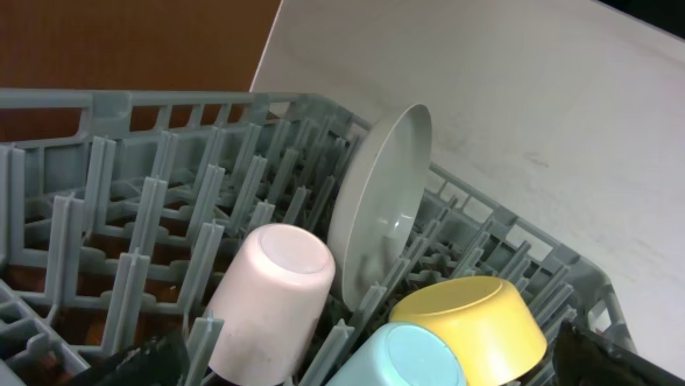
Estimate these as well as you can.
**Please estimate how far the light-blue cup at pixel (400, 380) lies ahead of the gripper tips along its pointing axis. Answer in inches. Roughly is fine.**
2 in.

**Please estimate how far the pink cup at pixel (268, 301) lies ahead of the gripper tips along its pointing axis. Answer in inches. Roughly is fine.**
4 in.

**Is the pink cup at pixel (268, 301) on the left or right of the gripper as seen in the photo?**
I'm going with left.

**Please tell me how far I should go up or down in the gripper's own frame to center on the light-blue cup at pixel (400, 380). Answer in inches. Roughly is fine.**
The gripper should go 3 in down.

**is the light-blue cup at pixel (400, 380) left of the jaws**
No.

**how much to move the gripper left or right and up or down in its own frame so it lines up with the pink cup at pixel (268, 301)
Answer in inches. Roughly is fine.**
The gripper should go 2 in left and 3 in down.

